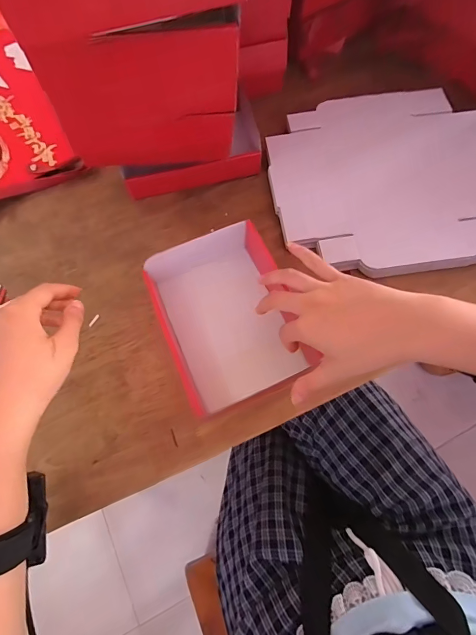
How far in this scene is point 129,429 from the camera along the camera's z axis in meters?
0.358

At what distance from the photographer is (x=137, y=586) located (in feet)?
3.014

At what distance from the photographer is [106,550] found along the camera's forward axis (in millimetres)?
938

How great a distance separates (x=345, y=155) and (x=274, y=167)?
0.332ft

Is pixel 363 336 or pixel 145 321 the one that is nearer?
pixel 363 336

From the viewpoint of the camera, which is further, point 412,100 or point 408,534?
point 412,100

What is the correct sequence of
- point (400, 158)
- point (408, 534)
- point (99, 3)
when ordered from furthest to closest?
1. point (400, 158)
2. point (408, 534)
3. point (99, 3)

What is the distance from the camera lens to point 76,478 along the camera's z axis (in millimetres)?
342

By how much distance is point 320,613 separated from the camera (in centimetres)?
36.4

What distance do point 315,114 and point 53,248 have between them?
388 mm

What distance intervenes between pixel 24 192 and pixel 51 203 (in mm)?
38

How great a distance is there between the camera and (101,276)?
0.426m

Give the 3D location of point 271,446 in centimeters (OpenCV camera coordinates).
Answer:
(4.8, 18.6, 50.9)

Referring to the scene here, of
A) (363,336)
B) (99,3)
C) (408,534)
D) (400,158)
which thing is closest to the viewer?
(363,336)

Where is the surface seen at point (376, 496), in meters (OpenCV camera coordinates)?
(0.168, 0.216, 0.424)

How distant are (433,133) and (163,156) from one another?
345 millimetres

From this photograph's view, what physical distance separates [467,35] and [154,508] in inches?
45.78

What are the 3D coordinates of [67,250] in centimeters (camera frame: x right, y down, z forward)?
(-21.3, -8.3, 44.0)

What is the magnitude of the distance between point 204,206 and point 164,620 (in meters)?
1.021

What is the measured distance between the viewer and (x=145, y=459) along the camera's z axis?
13.58 inches

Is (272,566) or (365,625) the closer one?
(365,625)

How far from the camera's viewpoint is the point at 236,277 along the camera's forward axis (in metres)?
0.384

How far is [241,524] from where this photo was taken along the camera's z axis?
478 millimetres
